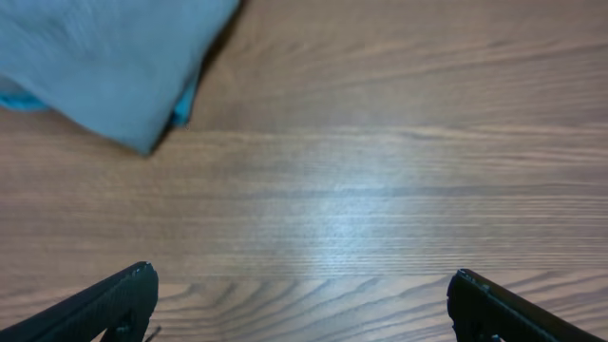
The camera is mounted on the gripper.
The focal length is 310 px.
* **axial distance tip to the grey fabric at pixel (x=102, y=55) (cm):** 24.2
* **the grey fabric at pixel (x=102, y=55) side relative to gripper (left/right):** left
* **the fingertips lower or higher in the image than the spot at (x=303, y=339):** higher
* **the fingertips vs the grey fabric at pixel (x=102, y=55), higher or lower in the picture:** lower
